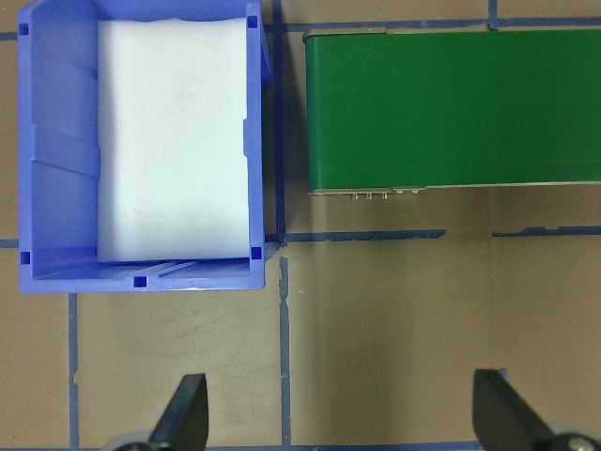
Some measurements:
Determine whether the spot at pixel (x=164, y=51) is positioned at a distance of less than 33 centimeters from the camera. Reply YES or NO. NO.
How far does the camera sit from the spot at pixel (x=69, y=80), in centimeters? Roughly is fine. Approx. 42 centimeters.
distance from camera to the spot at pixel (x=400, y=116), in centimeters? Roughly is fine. Approx. 42 centimeters.
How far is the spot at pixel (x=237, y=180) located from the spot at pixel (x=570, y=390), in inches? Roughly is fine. Approx. 17 inches.
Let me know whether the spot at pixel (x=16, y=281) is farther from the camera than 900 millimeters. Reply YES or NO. NO.
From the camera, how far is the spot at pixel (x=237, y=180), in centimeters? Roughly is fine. Approx. 46 centimeters.
